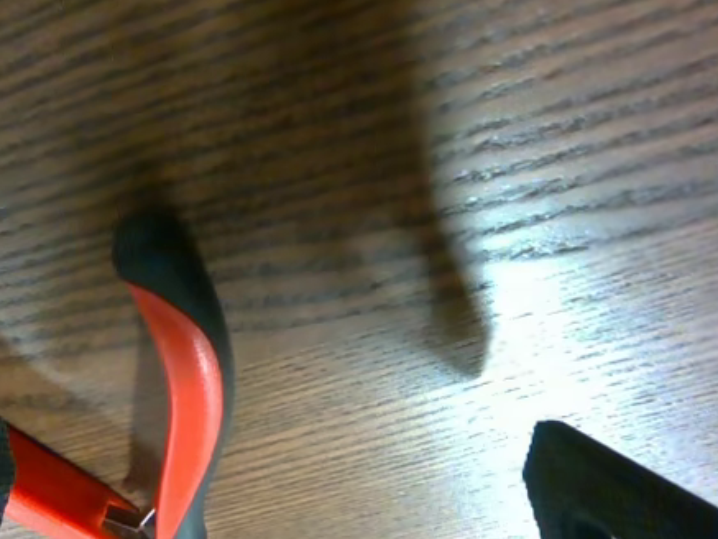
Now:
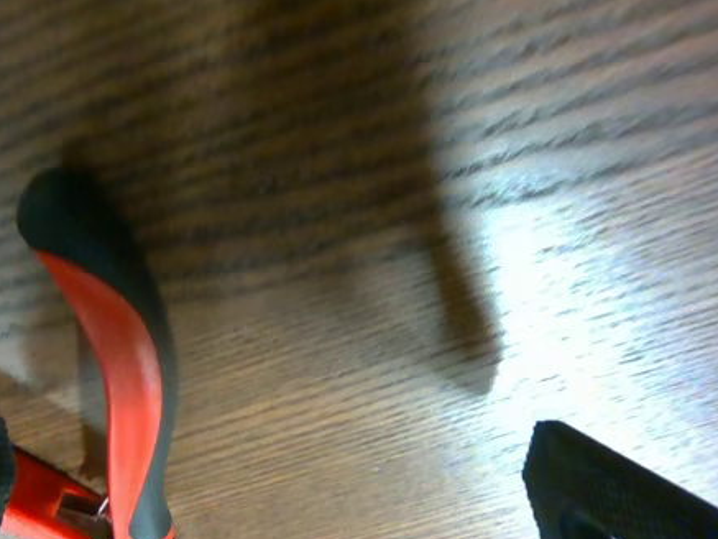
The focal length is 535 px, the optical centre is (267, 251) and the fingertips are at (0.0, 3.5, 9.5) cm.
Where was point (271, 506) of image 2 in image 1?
[299, 525]
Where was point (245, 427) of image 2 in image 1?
[284, 449]
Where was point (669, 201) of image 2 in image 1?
[687, 262]
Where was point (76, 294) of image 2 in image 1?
[155, 321]
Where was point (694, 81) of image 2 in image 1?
[717, 159]
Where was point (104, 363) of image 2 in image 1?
[171, 386]
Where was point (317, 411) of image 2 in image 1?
[354, 436]
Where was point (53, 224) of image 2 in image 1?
[143, 259]
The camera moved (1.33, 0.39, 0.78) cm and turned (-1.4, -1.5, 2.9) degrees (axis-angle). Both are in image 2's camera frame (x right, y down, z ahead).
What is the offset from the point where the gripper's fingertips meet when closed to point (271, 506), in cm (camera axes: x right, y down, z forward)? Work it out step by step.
In image 1: (299, 525)
Lens distortion: small
Without the rotation = (299, 525) rotated by (1.4, 1.5, -2.9) degrees = (326, 507)
Disparity in x = 326 - 271 = 55 px
Pixels from centre = 326 - 267 = 59 px
Depth = (focal length · move right - pixels from centre · move ahead) / disparity = (535 · 1.33 - 59 · 0.78) / 55 = (711.55 - 46.02) / 55 = 665.53 / 55 = 12.1 cm
Right of the camera = (x - centre x) · depth / focal length = (271 - 267) · 12.1 / 535 = 0.1 cm
Down from the camera = (y - centre y) · depth / focal length = (506 - 251) · 12.1 / 535 = 5.8 cm
From the fingertips = (right, down, depth) - fingertips = (0.1, 5.8, 12.1) - (0.0, 3.5, 9.5) = (0.1, 2.3, 2.6) cm
If I closed now, would that point be between the fingertips? no
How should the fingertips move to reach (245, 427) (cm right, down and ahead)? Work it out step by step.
In image 1: (284, 449)
Lens distortion: small
Without the rotation = (284, 449) rotated by (1.4, 1.5, -2.9) degrees = (307, 433)
Disparity in x = 307 - 245 = 62 px
Pixels from centre = 307 - 267 = 40 px
Depth = (focal length · move right - pixels from centre · move ahead) / disparity = (535 · 1.33 - 40 · 0.78) / 62 = (711.55 - 31.2) / 62 = 680.35 / 62 = 11.0 cm
Right of the camera = (x - centre x) · depth / focal length = (245 - 267) · 11.0 / 535 = -0.5 cm
Down from the camera = (y - centre y) · depth / focal length = (427 - 251) · 11.0 / 535 = 3.6 cm
From the fingertips = (right, down, depth) - fingertips = (-0.5, 3.6, 11.0) - (0.0, 3.5, 9.5) = (-0.5, 0.1, 1.5) cm
If I closed now, would that point be between the fingertips? maybe
